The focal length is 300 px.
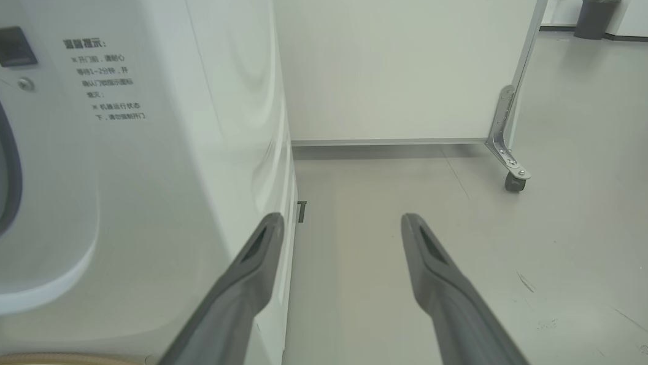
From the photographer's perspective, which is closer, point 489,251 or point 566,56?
point 489,251

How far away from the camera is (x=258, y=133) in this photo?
350 millimetres

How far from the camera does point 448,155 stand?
3.013 ft

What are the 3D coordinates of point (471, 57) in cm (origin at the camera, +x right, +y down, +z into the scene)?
(35.3, -30.0, 72.0)

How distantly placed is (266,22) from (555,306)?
0.658m

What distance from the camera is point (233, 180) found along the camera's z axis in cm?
25.3

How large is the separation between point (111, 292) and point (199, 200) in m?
0.148

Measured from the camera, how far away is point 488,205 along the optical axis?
72.8 centimetres

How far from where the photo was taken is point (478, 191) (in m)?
0.774

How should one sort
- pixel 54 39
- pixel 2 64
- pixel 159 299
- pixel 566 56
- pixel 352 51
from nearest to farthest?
pixel 54 39, pixel 2 64, pixel 159 299, pixel 352 51, pixel 566 56

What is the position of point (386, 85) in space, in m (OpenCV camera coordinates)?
(0.158, -0.246, 0.766)

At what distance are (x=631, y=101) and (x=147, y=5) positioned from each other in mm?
1812

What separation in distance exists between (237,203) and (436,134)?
28.59 inches

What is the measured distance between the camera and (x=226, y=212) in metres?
0.234

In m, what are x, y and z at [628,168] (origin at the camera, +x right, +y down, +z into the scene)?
(0.887, -0.041, 0.833)

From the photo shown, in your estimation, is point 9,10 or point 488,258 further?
point 488,258

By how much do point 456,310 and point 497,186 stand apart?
839 millimetres

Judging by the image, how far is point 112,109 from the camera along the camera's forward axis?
16.7 centimetres

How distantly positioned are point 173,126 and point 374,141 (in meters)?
0.736

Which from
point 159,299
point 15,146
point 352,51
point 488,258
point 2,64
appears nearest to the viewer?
point 2,64

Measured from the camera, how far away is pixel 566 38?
224.7 centimetres

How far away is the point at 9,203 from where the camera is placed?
223 millimetres
